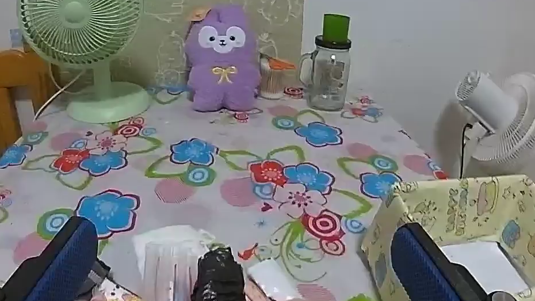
[request] Taking x to grow rightward, would the offset dx = x_object - x_centre for the white fan be positive or negative?
[reply] positive
[request] With y measured upward from the image's bottom edge, which of the purple plush toy or the white fan comes first when sorting by y descending?
[reply] the purple plush toy
[request] If the white fan were shoved to the left across the picture, would it head toward the middle or the edge?
[reply] the middle
[request] If pixels are streamed from the bottom row upward, does the white fan arrive before the purple plush toy?
[reply] yes
